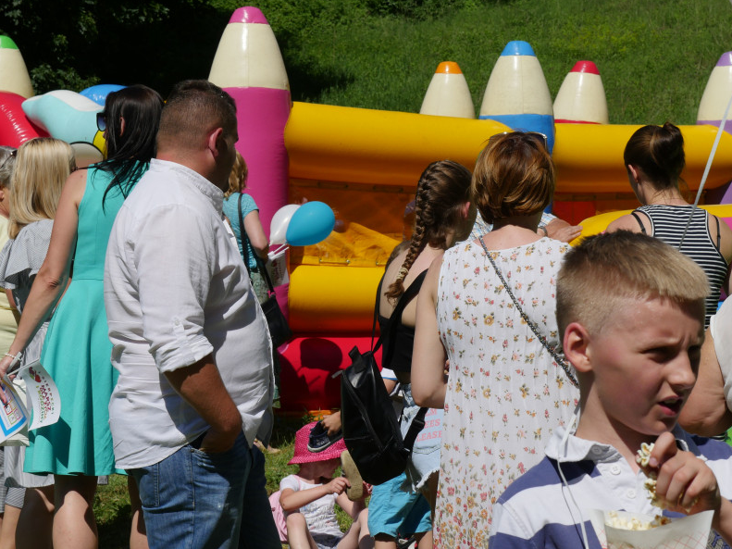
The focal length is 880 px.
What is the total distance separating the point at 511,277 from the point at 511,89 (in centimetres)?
400

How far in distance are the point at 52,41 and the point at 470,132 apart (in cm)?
1064

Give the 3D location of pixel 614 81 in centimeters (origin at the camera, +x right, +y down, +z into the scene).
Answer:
(507, -394, 1795)

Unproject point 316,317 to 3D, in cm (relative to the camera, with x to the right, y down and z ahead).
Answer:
(-32, 27, 564)

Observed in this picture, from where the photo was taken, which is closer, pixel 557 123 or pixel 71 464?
pixel 71 464

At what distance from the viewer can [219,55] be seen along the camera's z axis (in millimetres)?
5467

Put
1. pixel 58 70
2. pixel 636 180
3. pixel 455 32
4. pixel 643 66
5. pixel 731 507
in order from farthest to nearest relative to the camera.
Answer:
pixel 455 32, pixel 643 66, pixel 58 70, pixel 636 180, pixel 731 507

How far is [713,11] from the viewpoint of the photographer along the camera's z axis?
66.8ft

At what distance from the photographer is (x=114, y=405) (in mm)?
2384

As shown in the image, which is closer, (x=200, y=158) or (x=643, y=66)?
(x=200, y=158)

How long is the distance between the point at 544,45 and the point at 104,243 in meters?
18.6

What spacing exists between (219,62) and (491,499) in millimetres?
3819

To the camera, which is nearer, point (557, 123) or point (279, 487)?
point (279, 487)

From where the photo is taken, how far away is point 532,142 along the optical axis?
8.27ft

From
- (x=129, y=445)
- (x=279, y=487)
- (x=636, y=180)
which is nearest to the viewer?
(x=129, y=445)

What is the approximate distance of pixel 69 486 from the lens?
9.44ft

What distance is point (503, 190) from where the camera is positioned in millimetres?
2450

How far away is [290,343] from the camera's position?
5.68m

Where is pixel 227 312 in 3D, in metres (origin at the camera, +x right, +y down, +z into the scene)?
(-0.36, 0.10, 2.34)

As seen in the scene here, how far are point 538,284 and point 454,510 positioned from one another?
2.13 ft

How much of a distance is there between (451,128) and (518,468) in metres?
3.72

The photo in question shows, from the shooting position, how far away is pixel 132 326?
2.35m

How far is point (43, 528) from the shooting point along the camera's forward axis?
3115 millimetres
